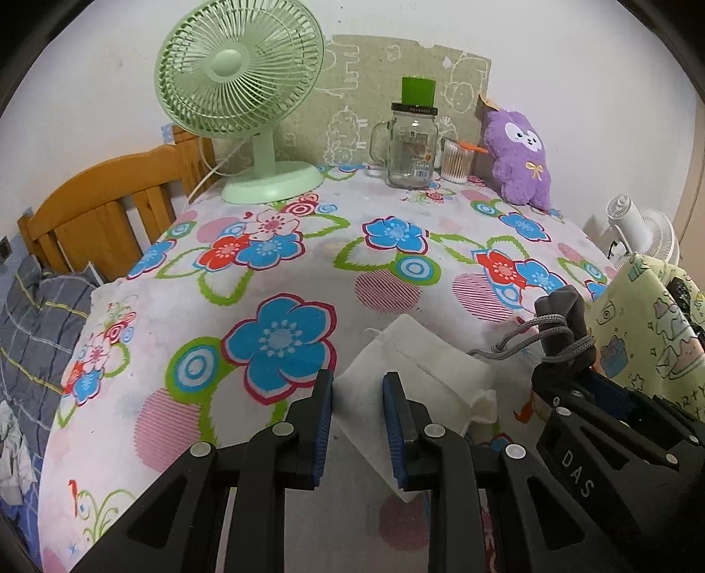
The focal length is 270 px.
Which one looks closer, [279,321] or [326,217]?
[279,321]

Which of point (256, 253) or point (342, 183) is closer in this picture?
point (256, 253)

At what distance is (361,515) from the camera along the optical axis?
107 millimetres

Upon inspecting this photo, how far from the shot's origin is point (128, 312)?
0.199 meters

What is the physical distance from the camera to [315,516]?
10.6 centimetres

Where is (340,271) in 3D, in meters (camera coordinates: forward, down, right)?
(0.241, -0.033, -0.013)

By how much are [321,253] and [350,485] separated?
20.6 centimetres

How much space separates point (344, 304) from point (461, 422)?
0.126 metres

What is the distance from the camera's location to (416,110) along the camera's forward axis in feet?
1.015

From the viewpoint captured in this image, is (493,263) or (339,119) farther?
(339,119)

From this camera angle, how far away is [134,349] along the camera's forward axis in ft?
0.559

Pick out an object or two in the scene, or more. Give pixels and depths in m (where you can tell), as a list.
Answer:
- pale green desk fan (240,88): 0.211 m
- white fan (639,234)
- printed board (397,84)
- glass mug jar (410,150)
- wooden headboard (102,207)
- white cloth pouch (419,366): 0.133 m

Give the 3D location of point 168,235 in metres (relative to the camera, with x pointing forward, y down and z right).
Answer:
(0.303, -0.101, -0.261)

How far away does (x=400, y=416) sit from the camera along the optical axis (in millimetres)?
83

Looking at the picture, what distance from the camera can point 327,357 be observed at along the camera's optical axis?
6.96 inches

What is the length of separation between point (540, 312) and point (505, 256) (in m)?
0.166

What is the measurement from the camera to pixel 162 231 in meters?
0.516

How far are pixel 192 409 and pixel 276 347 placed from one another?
0.241 ft
